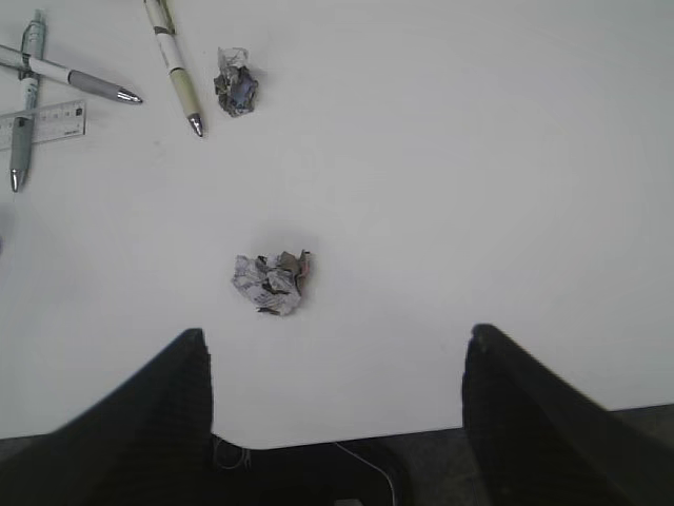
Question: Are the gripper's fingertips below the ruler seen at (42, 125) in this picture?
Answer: Yes.

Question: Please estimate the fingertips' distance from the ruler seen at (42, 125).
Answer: 36.6cm.

